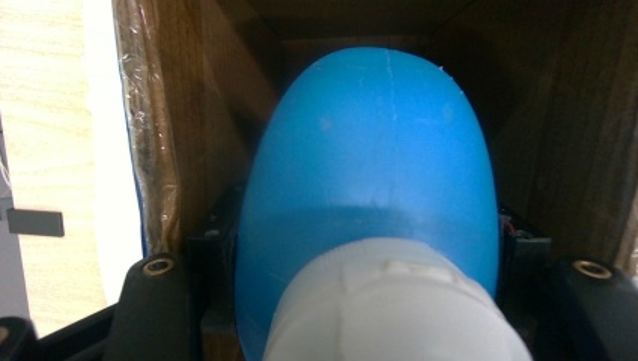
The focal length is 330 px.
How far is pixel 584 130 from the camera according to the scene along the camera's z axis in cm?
7.9

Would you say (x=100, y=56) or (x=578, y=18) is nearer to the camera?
(x=578, y=18)

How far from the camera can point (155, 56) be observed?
6.2cm

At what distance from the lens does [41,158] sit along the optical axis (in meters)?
0.25

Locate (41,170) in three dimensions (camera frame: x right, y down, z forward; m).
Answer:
(-0.219, -0.008, 0.256)

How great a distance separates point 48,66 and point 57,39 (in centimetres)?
2.1

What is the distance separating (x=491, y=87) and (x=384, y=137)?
62mm

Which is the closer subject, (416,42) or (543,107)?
(543,107)

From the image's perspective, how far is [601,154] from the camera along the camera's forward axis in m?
0.07

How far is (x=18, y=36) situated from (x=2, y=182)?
115 millimetres

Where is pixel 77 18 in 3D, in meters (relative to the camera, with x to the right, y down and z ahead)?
(-0.170, -0.114, 0.228)

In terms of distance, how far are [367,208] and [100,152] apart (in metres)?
0.25

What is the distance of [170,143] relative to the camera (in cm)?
6.9

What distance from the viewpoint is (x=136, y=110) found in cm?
6.2

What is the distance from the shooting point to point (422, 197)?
0.226ft

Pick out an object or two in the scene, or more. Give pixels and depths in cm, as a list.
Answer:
- blue bottle [369, 173]: 6.8 cm

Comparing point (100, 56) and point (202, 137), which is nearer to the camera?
point (202, 137)

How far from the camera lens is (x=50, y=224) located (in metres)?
0.27
